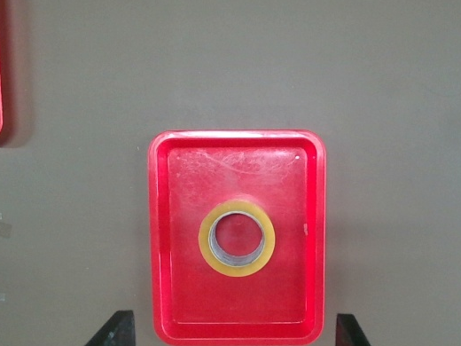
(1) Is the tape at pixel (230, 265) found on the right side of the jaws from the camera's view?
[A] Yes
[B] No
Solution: [B]
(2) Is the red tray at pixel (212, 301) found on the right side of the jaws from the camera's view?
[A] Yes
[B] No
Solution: [B]
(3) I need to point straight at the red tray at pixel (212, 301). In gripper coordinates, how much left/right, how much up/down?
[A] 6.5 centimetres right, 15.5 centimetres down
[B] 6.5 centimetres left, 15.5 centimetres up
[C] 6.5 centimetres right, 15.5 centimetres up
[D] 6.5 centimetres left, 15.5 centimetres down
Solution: [D]
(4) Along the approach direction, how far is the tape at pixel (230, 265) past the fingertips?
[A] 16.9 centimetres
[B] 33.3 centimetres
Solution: [B]
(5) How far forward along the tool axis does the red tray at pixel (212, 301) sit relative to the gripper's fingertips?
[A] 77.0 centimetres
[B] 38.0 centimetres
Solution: [B]
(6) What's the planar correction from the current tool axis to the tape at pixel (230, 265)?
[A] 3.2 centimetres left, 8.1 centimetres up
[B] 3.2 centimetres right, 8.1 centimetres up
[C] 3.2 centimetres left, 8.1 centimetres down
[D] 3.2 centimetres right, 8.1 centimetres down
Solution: [C]
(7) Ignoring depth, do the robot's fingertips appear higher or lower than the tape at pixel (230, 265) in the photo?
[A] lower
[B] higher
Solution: [A]
